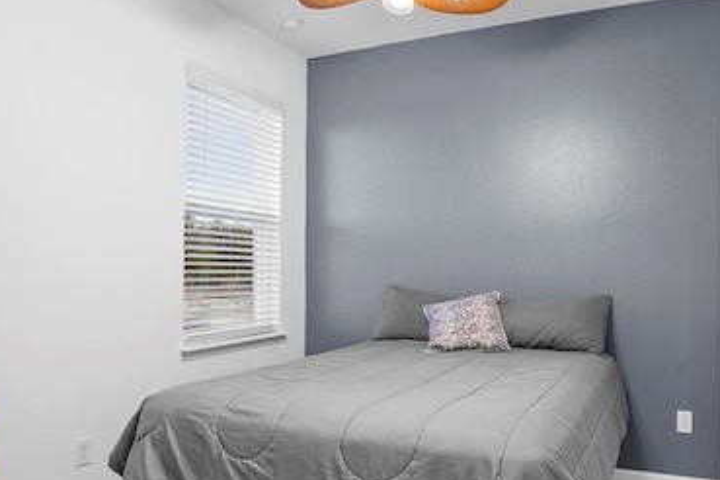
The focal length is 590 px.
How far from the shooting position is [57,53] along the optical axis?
101 inches

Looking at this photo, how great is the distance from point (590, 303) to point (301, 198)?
210 cm

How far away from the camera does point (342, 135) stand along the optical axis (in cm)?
420

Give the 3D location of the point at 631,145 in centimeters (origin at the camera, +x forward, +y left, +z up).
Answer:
(332, -154, 53)

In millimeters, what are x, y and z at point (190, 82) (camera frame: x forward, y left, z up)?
(3285, 910, 838)

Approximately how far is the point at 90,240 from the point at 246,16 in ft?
5.56

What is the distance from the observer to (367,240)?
4.06 metres

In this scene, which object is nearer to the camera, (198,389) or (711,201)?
(198,389)

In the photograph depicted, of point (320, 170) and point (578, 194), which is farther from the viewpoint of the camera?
point (320, 170)

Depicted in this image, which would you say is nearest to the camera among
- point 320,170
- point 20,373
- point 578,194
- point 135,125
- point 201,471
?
point 201,471

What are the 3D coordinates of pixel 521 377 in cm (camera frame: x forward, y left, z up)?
(232, -66, -56)

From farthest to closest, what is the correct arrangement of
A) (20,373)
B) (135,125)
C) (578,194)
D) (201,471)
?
1. (578,194)
2. (135,125)
3. (20,373)
4. (201,471)

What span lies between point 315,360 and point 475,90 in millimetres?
2034

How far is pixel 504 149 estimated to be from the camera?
144 inches

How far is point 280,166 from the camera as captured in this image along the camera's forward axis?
4.03m

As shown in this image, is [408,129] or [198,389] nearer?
[198,389]

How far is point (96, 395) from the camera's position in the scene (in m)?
2.66

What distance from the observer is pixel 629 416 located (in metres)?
3.16

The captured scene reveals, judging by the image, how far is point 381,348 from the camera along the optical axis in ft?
10.7

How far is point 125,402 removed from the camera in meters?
2.79

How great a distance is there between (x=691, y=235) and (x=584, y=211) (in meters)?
0.58

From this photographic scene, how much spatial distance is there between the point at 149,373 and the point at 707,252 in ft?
9.80

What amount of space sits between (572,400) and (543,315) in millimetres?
1247
